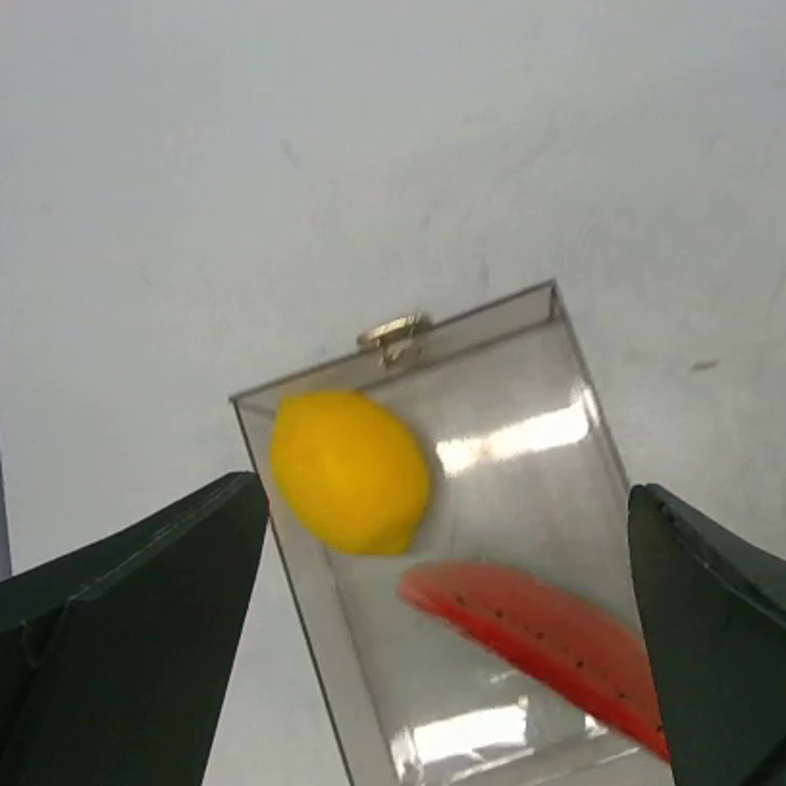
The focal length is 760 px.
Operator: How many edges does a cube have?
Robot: Twelve edges
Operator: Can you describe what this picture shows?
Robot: A clear box holding a yellow lemon and a red watermelon slice sits on a pale surface, with two dark gripper fingers reaching in from the sides.
Operator: What is the fingertip distance to the tray at pixel (494, 756)?
Robot: About 0.279 metres.
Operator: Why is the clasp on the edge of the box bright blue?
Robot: The clasp isn't blue; it's a gold or brass colour.
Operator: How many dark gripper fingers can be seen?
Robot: Two fingers
